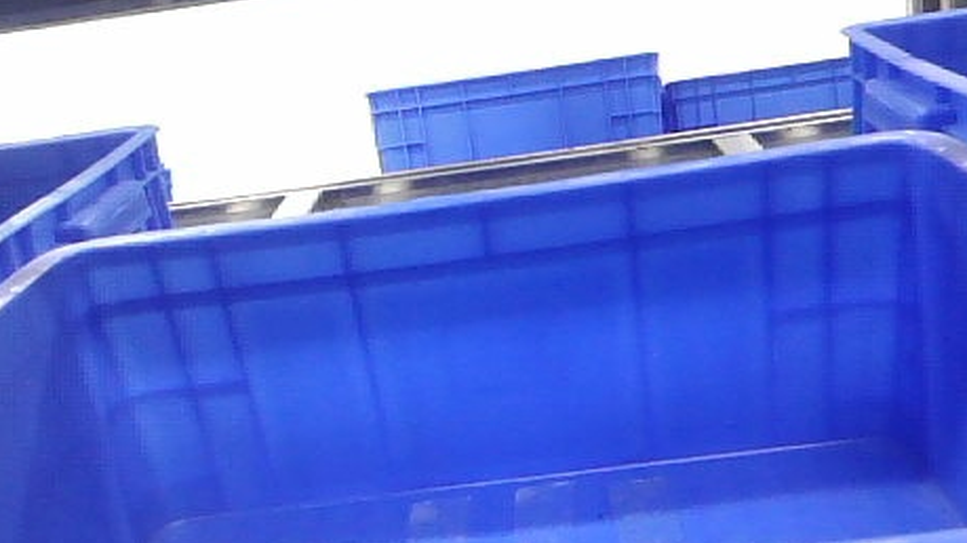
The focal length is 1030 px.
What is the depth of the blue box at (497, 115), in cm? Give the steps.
True size ≈ 42.6 cm
Edges: (376, 133), (660, 93)
Apparent size = sqrt((660 - 376)^2 + (133 - 93)^2) = 287 px
Distance from the camera = focal length * true size / apparent size = 1030 * 42.6 / 287 = 152.9 cm
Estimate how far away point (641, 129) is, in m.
1.55
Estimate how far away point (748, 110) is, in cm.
187.8
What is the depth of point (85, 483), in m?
0.49
